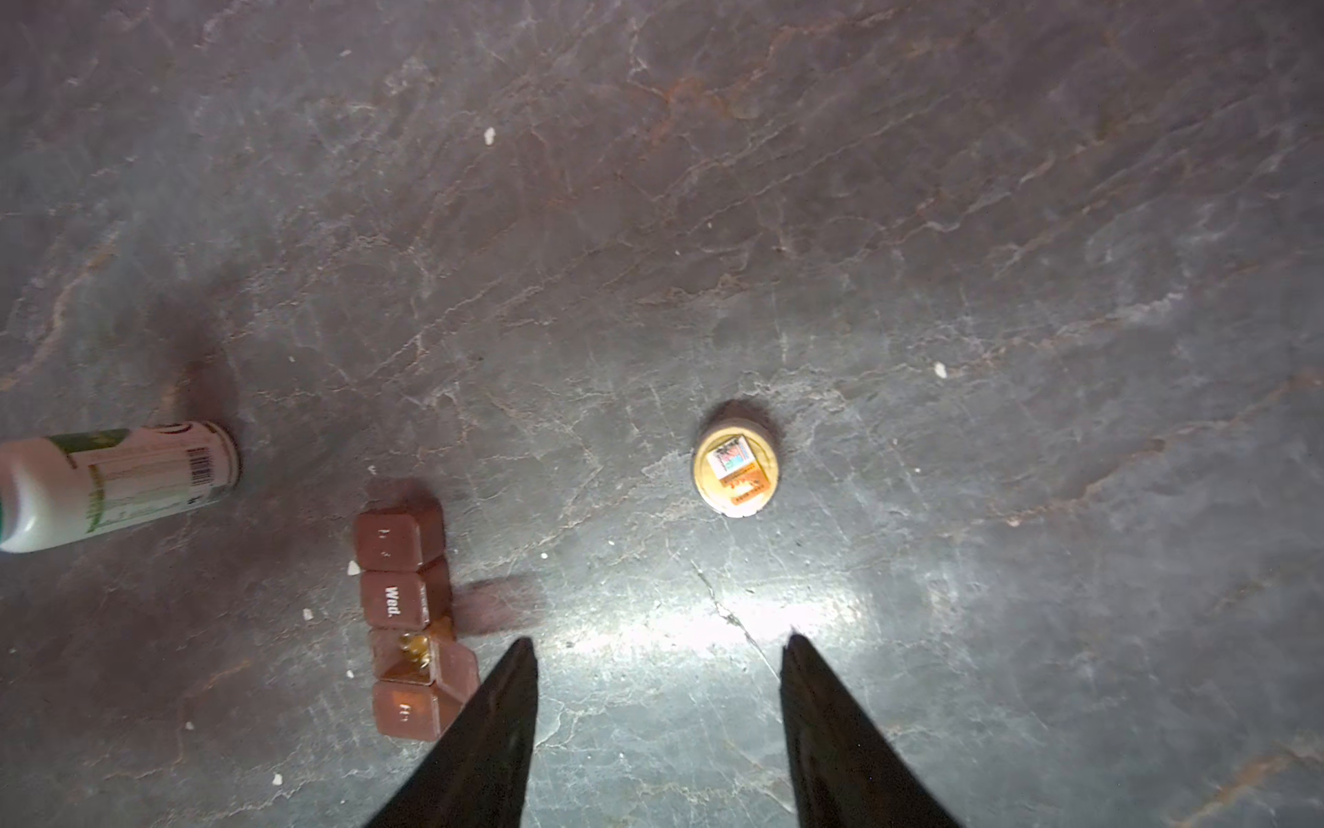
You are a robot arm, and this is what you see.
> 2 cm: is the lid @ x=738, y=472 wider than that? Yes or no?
Yes
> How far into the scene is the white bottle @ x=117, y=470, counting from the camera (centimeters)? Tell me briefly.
Its depth is about 23.5 cm.
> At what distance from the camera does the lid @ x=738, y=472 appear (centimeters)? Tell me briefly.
Approximately 20.3 cm.
